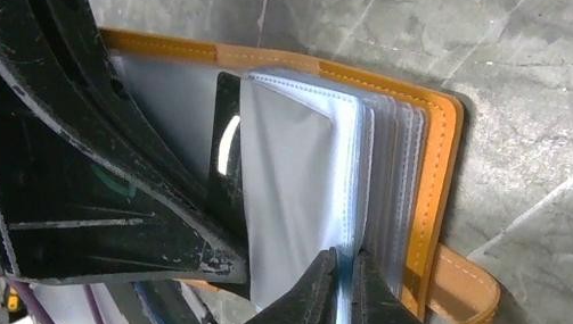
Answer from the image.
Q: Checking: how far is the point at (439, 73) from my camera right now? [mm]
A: 131 mm
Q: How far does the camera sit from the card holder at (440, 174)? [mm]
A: 130 mm
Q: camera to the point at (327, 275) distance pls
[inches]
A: 4.6 in
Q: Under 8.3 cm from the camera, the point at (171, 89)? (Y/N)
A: N
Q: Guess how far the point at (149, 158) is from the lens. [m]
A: 0.182 m
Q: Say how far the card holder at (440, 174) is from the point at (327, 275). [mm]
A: 42 mm
